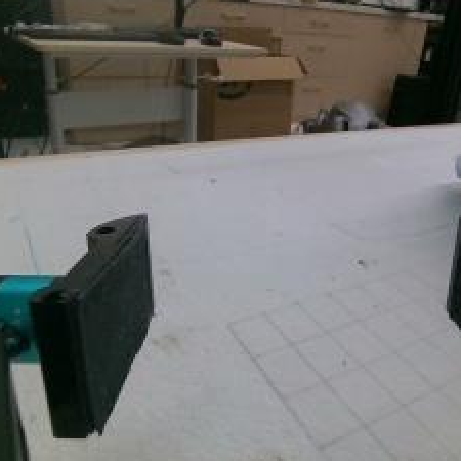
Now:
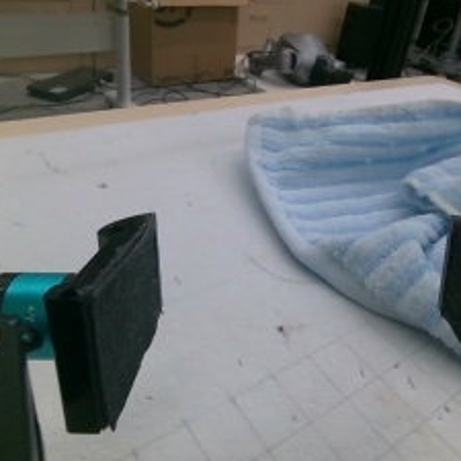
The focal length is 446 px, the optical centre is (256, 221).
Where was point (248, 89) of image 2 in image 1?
hidden
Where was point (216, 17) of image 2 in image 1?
[273, 90]
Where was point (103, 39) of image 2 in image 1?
[174, 110]
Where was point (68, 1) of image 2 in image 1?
[145, 79]
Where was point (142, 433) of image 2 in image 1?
[268, 307]
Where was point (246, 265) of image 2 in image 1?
[329, 229]
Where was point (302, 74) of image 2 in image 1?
hidden
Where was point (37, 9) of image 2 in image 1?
[119, 86]
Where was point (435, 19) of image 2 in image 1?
out of view
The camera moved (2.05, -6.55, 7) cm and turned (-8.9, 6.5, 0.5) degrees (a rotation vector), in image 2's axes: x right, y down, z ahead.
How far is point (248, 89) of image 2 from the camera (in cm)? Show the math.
In image 1: hidden, so can't triangulate
Depth by eye ≈ 231.8 cm
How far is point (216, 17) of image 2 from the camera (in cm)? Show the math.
In image 1: (273, 90)
Lens distortion: small
Without the rotation = (273, 90) rotated by (8.9, -6.5, -0.5) degrees = (220, 10)
Disparity in y = 10 − 17 = -7 px, too small to triangulate
Depth by eye ≈ 216.1 cm
